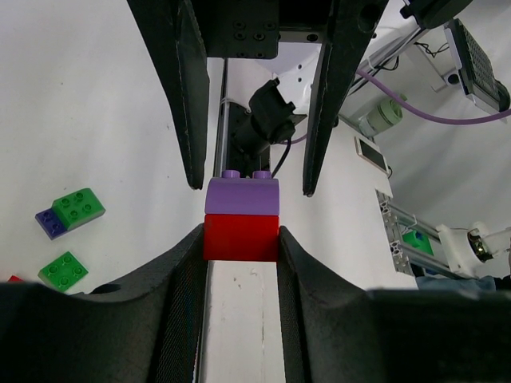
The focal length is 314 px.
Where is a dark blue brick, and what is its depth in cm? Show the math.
Pixel: (50, 224)
Edge pixels: (42, 212), (59, 235)
Span in the image = sqrt((59 - 42)^2 + (235 - 212)^2) = 29 px
True span: about 3.2 cm
Depth = focal length * true span / span in the image = 314 * 3.2 / 29 = 34.6 cm
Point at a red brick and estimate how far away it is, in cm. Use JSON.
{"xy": [240, 238], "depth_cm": 12.9}
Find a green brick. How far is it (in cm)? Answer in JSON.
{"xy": [80, 208], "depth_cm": 34.4}
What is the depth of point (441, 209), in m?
1.326
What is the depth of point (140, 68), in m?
0.536
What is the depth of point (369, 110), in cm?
100.9
